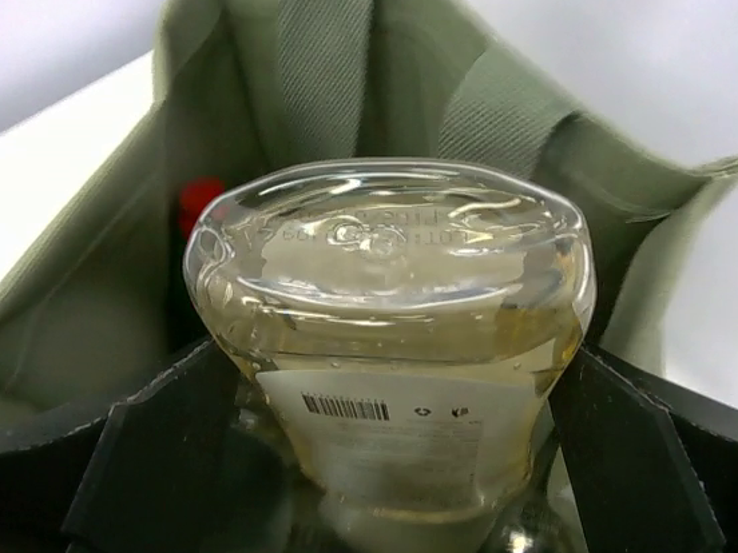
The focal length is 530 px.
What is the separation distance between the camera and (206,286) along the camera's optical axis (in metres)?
0.101

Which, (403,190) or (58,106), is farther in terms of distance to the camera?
(58,106)

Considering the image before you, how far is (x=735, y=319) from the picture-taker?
0.322 metres

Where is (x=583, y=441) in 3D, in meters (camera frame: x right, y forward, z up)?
(0.048, 0.114, -0.037)

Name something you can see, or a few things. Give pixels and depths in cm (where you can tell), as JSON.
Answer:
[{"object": "red cap", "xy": [201, 203]}, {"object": "bag", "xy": [297, 66], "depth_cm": 24.8}]

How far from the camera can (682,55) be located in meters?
0.244

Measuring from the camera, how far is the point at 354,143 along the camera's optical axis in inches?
10.68

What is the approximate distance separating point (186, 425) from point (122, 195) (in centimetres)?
10.2

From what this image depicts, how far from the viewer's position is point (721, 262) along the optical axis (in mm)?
303

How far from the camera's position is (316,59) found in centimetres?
24.3

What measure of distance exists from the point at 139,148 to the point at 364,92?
4.36 inches

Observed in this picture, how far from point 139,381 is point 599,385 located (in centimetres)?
9.2

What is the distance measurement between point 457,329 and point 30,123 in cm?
61.6

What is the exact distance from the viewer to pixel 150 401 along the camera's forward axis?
0.098 metres

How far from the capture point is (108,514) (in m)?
0.084

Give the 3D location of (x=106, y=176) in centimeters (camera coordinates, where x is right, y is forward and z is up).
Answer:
(-8.5, 17.2, 3.2)

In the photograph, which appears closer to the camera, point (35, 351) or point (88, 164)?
point (35, 351)
